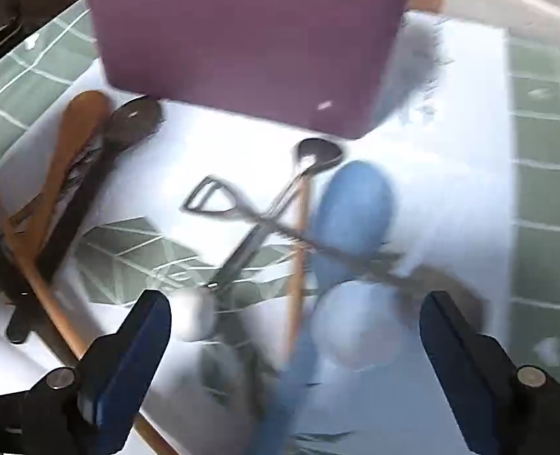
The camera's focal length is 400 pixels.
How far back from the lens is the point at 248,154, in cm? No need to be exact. 22 centimeters
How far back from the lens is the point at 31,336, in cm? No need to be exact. 15 centimeters
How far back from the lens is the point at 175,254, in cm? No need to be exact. 18 centimeters
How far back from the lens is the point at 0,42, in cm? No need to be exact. 27 centimeters
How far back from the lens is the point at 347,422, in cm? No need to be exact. 14 centimeters
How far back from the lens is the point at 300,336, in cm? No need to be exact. 16 centimeters
